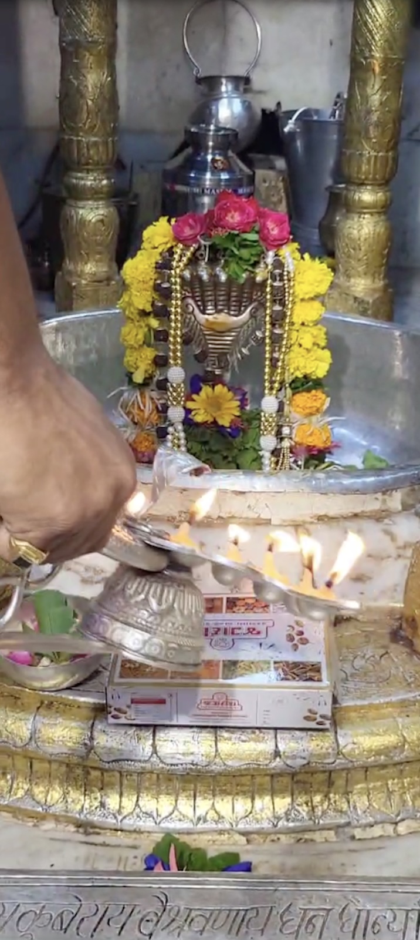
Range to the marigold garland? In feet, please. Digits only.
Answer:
6.0
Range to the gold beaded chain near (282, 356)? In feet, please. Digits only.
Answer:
6.0
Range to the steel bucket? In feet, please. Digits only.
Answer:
8.3
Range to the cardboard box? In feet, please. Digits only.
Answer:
4.5
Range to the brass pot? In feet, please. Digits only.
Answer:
8.1
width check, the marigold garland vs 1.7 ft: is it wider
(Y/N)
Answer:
N
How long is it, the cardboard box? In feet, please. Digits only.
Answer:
0.6
